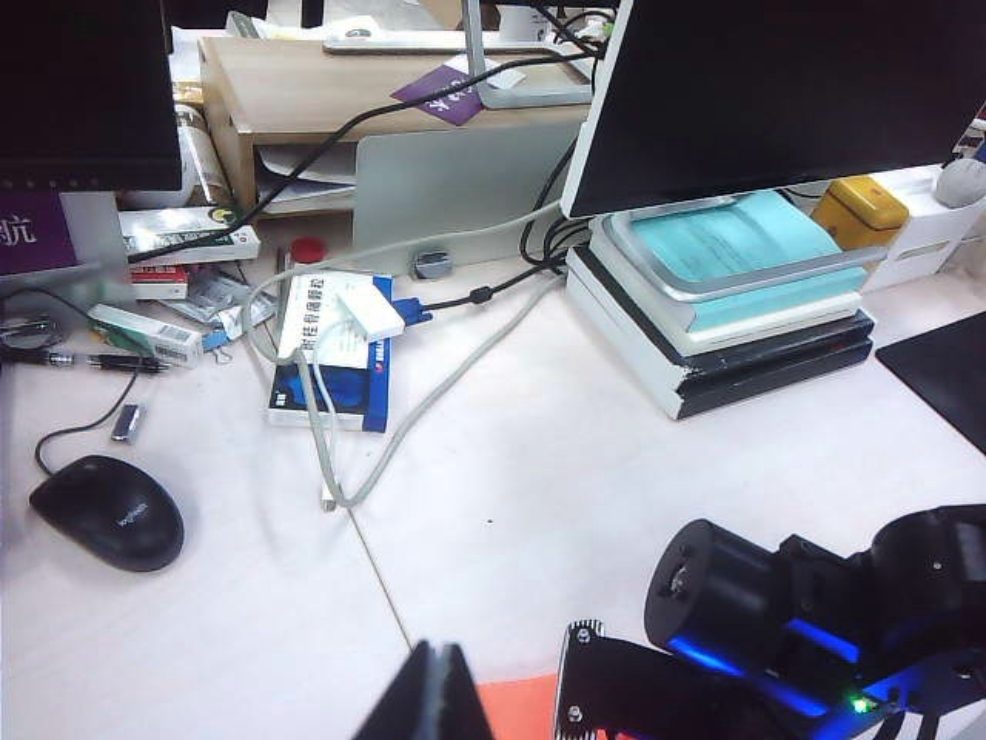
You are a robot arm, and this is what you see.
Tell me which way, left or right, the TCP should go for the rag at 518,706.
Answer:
right
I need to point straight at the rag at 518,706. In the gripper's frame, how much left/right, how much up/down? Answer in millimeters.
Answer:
15 to the right and 329 down
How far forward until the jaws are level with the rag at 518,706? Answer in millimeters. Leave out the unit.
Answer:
227
